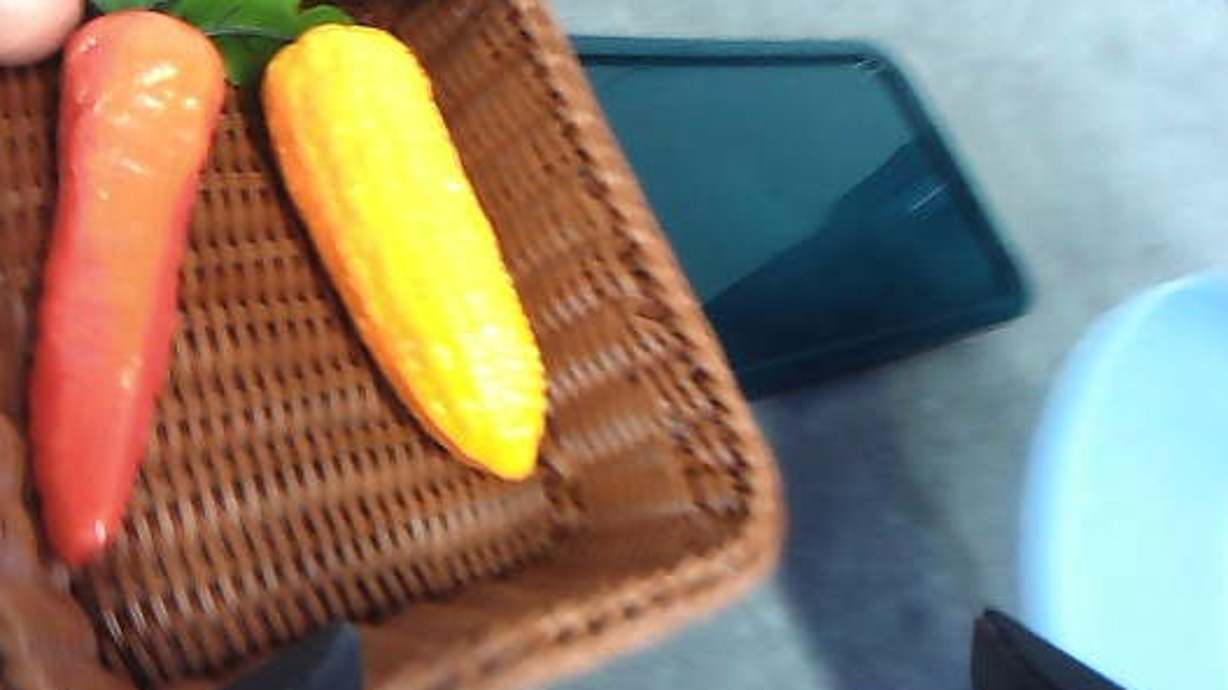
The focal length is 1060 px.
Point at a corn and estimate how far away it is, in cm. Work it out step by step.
Pixel: (411, 248)
Endpoints: (312, 29), (505, 479)
Size in pixels = √((505 - 312)² + (479 - 29)²) = 490 px
True size ≈ 13.6 cm
Depth = focal length × true size / size in pixels = 1060 × 13.6 / 490 = 29.4 cm
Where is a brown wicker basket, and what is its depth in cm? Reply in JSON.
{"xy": [655, 434], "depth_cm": 31.0}
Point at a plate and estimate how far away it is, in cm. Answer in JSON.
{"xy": [1189, 530], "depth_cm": 34.0}
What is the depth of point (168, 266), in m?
0.264
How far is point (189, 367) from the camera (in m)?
0.283
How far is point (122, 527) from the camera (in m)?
0.257
